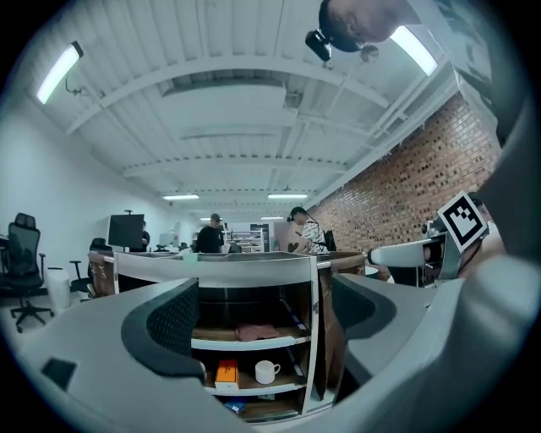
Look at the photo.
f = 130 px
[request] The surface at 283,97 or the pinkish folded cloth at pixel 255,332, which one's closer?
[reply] pinkish folded cloth at pixel 255,332
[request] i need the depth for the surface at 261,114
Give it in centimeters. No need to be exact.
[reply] 131
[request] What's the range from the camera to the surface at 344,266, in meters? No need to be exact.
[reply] 0.42
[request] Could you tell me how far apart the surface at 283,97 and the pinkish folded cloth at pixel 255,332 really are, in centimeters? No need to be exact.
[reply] 187
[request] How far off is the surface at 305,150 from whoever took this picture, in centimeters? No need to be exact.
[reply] 247
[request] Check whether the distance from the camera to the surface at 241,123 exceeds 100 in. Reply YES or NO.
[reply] NO
